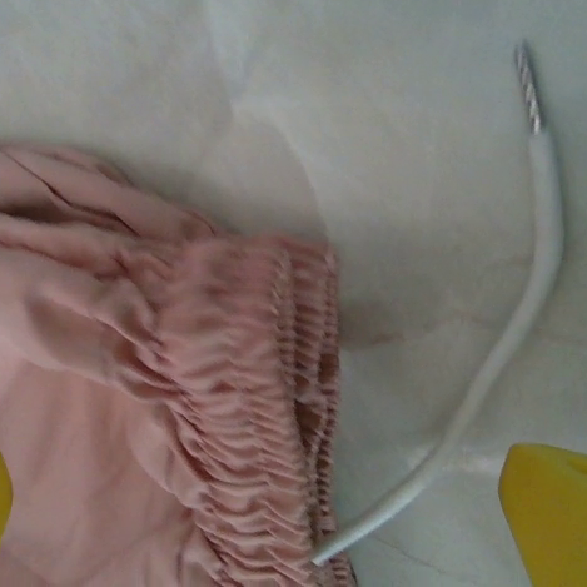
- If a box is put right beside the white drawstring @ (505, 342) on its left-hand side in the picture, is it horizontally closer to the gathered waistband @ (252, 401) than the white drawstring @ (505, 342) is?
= yes
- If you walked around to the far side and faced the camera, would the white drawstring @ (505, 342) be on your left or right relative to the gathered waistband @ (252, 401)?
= left
